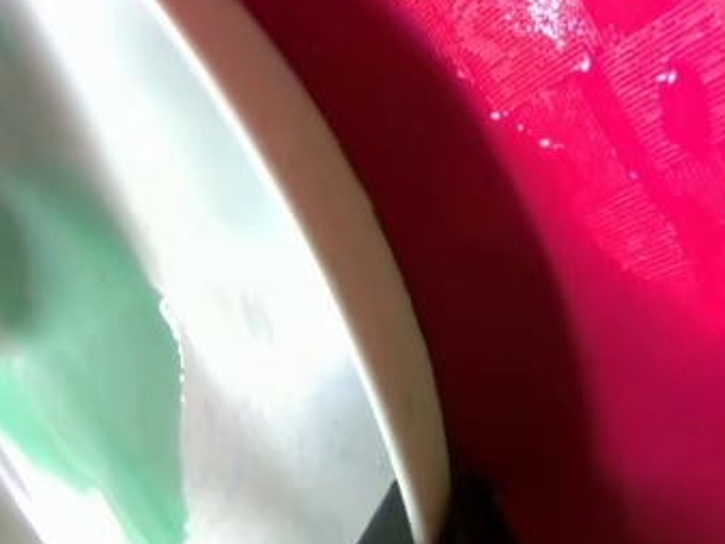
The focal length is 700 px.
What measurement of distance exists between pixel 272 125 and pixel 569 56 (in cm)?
3.4

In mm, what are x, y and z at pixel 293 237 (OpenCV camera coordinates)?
(-9, -5, 92)

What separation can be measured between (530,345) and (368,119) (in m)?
0.033

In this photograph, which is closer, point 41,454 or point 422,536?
point 422,536

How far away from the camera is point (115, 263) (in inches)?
4.85

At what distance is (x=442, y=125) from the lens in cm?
7.7

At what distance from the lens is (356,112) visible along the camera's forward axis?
8.4 centimetres

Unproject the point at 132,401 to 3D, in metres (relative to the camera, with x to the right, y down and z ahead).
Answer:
(-0.043, 0.024, 0.137)

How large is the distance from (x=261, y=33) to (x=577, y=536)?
0.244 ft

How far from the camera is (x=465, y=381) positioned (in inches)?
3.47

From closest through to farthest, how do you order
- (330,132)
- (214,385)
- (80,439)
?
(330,132), (214,385), (80,439)

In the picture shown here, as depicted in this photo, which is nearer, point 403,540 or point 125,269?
point 403,540

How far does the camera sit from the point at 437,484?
0.273 ft

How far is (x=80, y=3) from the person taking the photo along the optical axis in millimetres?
101

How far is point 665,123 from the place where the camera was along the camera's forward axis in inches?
2.42

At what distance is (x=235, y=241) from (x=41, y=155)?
1.90 inches

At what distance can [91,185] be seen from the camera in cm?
11.8

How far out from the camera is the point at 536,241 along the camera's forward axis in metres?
0.075

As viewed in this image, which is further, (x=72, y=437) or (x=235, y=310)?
(x=72, y=437)

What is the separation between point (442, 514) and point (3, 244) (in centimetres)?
10.6

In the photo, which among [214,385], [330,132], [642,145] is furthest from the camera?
[214,385]

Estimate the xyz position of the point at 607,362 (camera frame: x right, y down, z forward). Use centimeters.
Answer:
(2.7, 1.0, 7.4)
